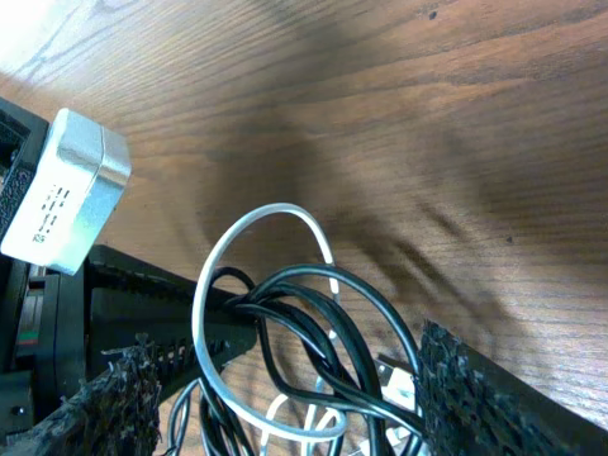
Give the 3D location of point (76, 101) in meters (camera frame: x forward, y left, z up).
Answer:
(0.476, 0.276, 0.153)

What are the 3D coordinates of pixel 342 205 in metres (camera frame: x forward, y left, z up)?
(0.221, -0.020, 0.012)

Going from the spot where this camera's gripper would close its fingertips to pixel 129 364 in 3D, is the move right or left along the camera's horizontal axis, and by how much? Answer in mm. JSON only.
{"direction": "left", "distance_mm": 30}

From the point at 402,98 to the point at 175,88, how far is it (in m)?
0.215

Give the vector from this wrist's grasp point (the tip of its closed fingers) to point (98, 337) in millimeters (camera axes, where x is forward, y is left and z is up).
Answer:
(45, 65, -4)

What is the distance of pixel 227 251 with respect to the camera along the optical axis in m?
0.271

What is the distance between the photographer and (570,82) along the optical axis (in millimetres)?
166

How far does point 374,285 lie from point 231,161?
0.137 m

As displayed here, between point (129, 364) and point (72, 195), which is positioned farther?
point (72, 195)

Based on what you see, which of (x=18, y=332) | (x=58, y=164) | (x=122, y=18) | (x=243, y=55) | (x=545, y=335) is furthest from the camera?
(x=122, y=18)

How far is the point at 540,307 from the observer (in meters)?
0.161

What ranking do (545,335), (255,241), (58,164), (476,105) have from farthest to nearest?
1. (255,241)
2. (476,105)
3. (545,335)
4. (58,164)

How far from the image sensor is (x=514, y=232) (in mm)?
170

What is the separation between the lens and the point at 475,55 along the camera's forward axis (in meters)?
0.190

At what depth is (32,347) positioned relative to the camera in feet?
0.416

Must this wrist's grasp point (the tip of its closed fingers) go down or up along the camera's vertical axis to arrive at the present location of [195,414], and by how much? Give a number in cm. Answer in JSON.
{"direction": "down", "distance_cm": 8.8}

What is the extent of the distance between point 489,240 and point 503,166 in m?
0.031

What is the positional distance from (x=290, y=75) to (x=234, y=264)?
0.412ft

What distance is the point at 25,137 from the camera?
0.381 feet

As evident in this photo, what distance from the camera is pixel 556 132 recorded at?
0.166 m

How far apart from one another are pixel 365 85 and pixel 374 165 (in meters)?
0.046

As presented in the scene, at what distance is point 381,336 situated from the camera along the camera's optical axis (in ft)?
0.645

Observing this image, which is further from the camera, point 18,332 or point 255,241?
point 255,241

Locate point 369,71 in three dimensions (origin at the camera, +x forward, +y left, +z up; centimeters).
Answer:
(22.3, -3.5, 8.4)

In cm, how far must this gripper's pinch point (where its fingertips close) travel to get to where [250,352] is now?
15.8

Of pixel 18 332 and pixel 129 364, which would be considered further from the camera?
pixel 18 332
